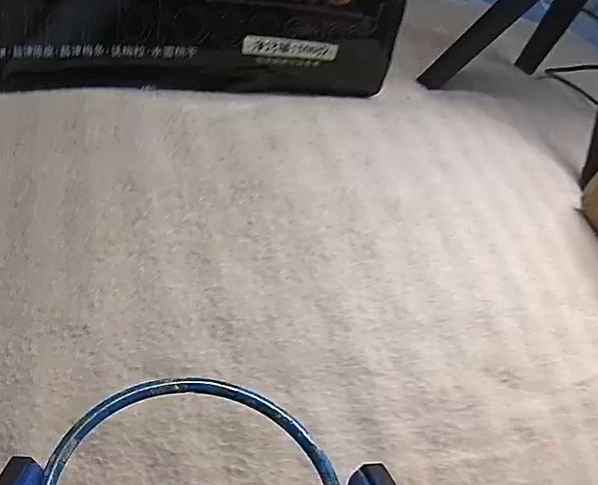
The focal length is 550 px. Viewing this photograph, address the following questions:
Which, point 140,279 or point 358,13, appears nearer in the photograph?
point 140,279

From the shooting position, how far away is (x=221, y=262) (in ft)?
0.621

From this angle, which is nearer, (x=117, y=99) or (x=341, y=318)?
(x=341, y=318)

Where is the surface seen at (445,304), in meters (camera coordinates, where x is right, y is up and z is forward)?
(0.057, -0.022, 0.207)

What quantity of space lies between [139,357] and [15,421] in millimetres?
42

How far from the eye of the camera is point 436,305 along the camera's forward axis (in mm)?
205

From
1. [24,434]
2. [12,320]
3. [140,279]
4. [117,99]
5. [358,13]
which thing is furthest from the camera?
[358,13]

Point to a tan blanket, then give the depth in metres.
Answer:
(11, 265), 0.165 metres

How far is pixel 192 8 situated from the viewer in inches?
9.11

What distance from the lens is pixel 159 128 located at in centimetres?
22.7

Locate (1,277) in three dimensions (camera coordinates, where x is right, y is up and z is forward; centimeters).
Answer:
(-9.7, -0.9, 16.0)

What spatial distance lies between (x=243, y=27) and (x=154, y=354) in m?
0.160

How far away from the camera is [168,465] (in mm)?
139

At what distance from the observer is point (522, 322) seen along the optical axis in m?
0.214

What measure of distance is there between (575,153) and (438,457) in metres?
0.254

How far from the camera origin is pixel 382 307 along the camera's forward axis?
197mm

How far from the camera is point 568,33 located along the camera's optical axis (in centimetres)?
55.6

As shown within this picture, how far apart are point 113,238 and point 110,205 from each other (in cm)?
1.6
